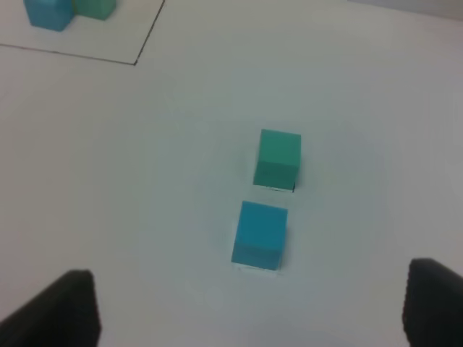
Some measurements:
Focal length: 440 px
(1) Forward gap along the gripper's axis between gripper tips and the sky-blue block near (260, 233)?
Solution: Approx. 21.3 centimetres.
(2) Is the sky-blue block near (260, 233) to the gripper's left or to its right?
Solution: The answer is right.
